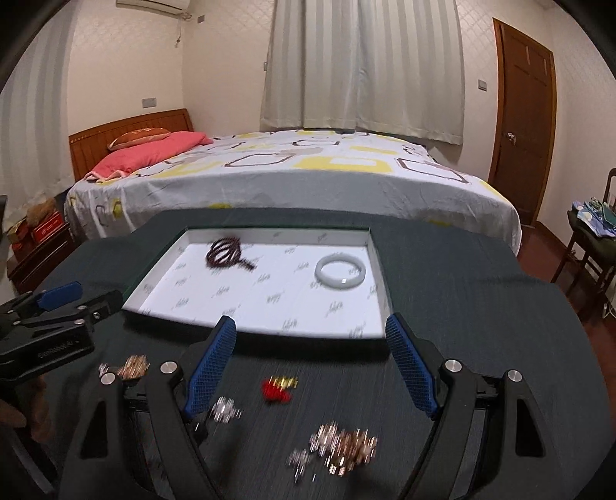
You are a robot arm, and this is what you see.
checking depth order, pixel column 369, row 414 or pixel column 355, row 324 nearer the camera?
Pixel column 369, row 414.

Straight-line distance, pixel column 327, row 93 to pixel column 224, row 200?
Approximately 1.47 m.

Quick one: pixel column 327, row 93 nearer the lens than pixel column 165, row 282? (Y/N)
N.

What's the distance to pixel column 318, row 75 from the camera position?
Approximately 1.42 m.

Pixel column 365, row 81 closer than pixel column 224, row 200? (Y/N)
N.

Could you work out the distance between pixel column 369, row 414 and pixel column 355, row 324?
Approximately 0.10 m.

